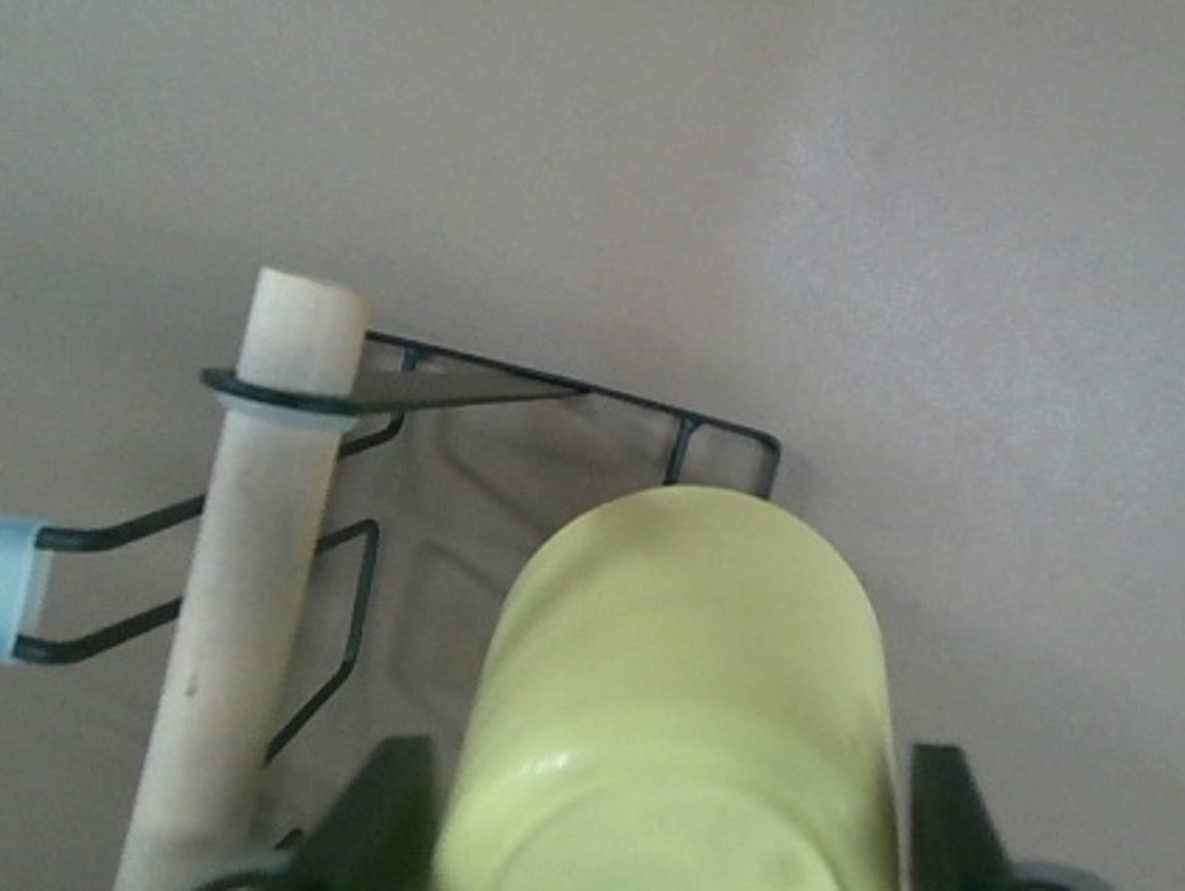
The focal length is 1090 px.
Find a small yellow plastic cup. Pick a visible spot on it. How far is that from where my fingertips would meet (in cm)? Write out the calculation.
Where the fingertips would meet: pixel (679, 791), depth: about 16.4 cm
Small yellow plastic cup: pixel (678, 796), depth: about 12.3 cm
Forward = object depth - fingertip depth = 12.3 - 16.4 = -4.1 cm
Right of the fingertips: about 0.3 cm
Down from the fingertips: about -1.4 cm
Total distance = sqrt(forward^2 + right^2 + down^2) = sqrt((-4.1)^2 + 0.3^2 + (-1.4)^2) = 4.3 cm
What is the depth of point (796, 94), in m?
0.30
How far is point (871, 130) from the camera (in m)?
0.30
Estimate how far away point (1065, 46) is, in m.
0.30
